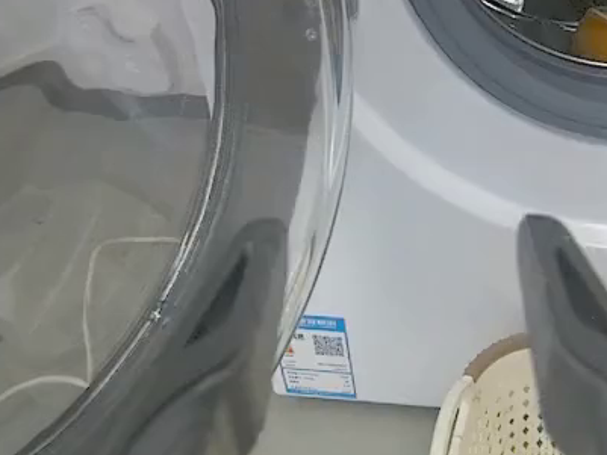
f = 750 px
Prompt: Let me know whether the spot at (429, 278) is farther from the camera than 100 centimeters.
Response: No.

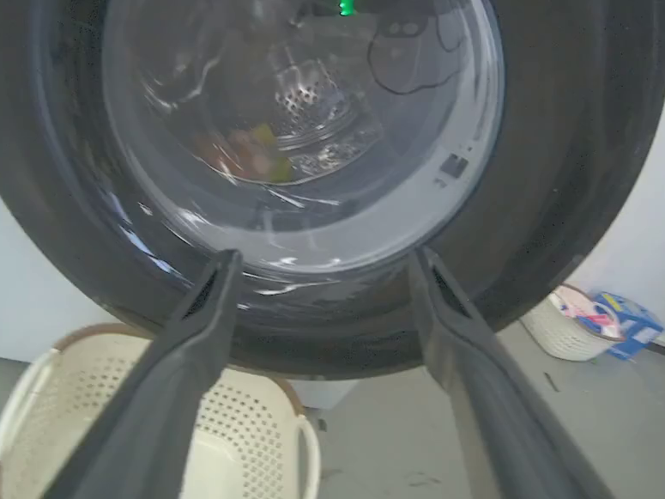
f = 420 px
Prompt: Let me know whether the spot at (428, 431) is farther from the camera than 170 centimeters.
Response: No.

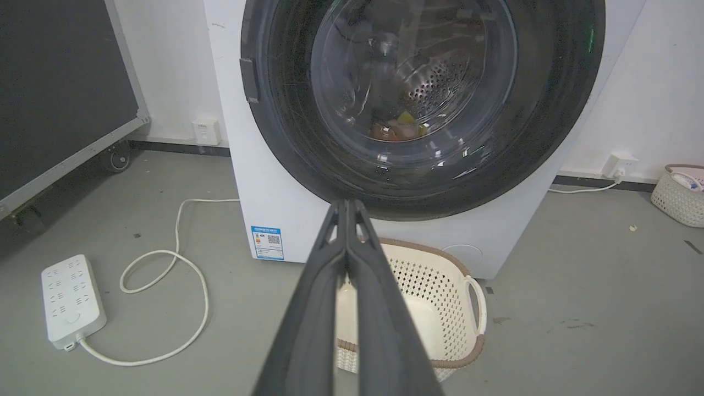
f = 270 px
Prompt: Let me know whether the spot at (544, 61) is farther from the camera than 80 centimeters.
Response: No.

